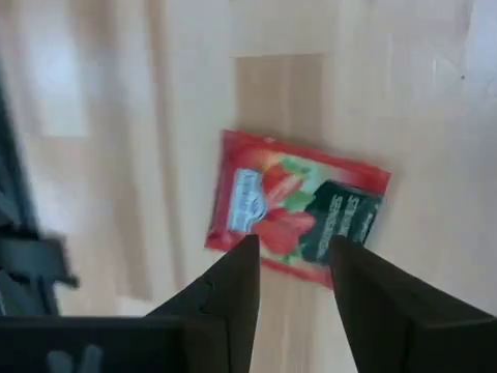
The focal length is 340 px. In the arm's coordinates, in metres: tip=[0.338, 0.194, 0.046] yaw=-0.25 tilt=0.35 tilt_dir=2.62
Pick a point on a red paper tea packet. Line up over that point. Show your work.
Red paper tea packet: pixel (299, 196)
Going straight down, the gripper lands at: (315, 211)
Error right in the picture ≈ -0.007 m
Error up in the picture ≈ 0.006 m
Picture right, in the arm's axes = (cos(yaw), sin(yaw)) = (cos(-0.25), sin(-0.25)) = (0.969, -0.247)
Picture up, in the arm's axes = (-sin(yaw), cos(yaw)) = (0.247, 0.969)
Move = error right × picture right + error up × picture up = -0.007 × (0.969, -0.247) + 0.006 × (0.247, 0.969) = (-0.005, 0.008) m
New position = tip + move = (0.338, 0.194) + (-0.005, 0.008) = (0.333, 0.202) m
Length of the move = √((-0.005)² + 0.008²) = 0.009 m
Lined up already (within 0.02 m)? 0.009 < 0.02, so yes
